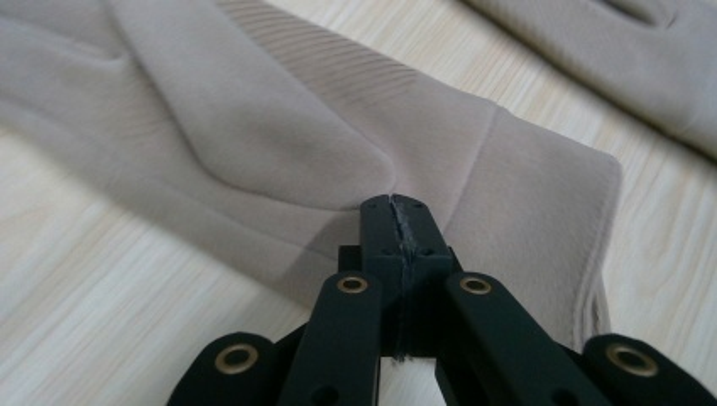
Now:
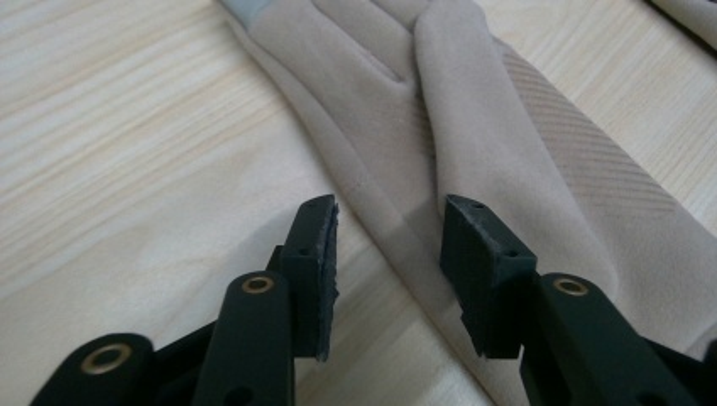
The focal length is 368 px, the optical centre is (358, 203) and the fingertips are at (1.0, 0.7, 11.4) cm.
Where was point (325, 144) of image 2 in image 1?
[62, 150]
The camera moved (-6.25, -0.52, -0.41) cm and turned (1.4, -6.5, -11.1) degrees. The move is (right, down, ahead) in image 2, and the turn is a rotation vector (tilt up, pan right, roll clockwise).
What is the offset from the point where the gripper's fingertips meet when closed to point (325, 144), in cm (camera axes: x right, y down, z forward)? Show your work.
Same point in image 1: (62, 150)
Lens distortion: small
With the camera's turn undone = (62, 150) rotated by (-1.4, 6.5, 11.1) degrees = (139, 115)
Disparity in x = 139 - 325 = -186 px
Pixels from centre = 139 - 358 = -219 px
Depth = (focal length * move right - pixels from centre * move ahead) / disparity = (368 * (-6.25) - (-219) * (-0.41)) / (-186) = (-2300 - 89.79) / (-186) = -2389.79 / (-186) = 12.8 cm
Right of the camera = (x - centre x) * depth / focal length = (325 - 358) * 12.8 / 368 = -1.1 cm
Down from the camera = (y - centre y) * depth / focal length = (144 - 203) * 12.8 / 368 = -2.1 cm
Offset = (right, down, depth) - fingertips = (-1.1, -2.1, 12.8) - (1.0, 0.7, 11.4) = (-2.1, -2.8, 1.4) cm
Would closing now pinch that exact spot? no
